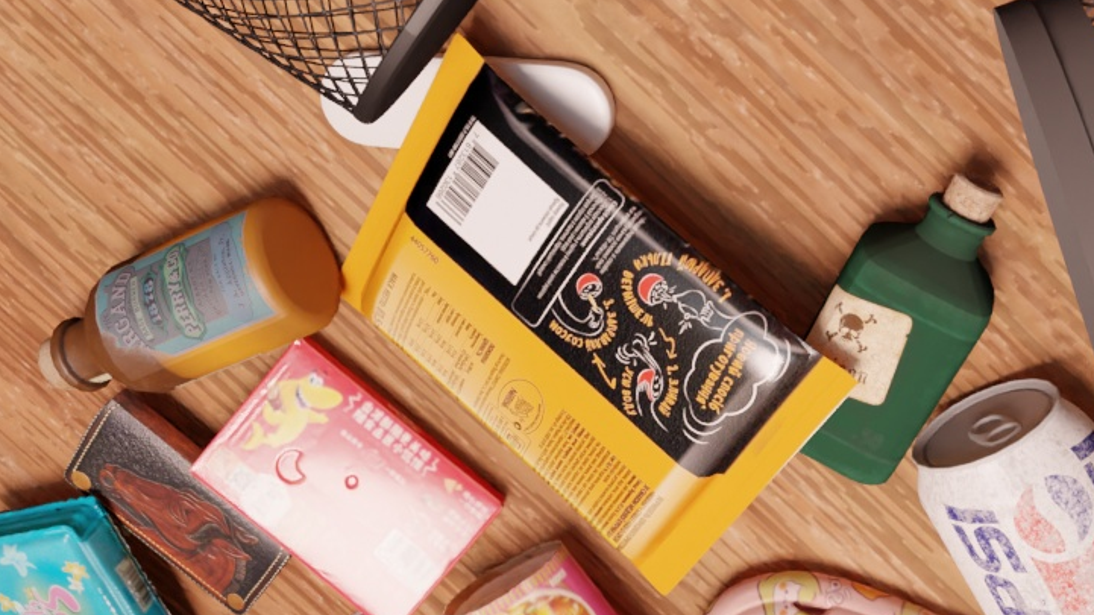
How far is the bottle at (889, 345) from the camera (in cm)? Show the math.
Edges: (982, 185), (820, 464)
Actual size ~ 13.5 cm
Size in pixels = sqrt((982 - 820)**2 + (464 - 185)**2) = 323 px
Focal length ~ 1390 px
Depth = focal length * actual size / size in pixels = 1390 * 13.5 / 323 = 58.1 cm
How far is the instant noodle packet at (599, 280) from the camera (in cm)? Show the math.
Edges: (390, 166), (761, 492)
Actual size ~ 21.8 cm
Size in pixels = sqrt((761 - 390)**2 + (492 - 166)**2) = 494 px
Depth = focal length * actual size / size in pixels = 1390 * 21.8 / 494 = 61.3 cm
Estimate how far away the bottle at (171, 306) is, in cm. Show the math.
Edges: (39, 368), (331, 247)
Actual size ~ 15.3 cm
Size in pixels = sqrt((331 - 39)**2 + (368 - 247)**2) = 316 px
Depth = focal length * actual size / size in pixels = 1390 * 15.3 / 316 = 67.3 cm
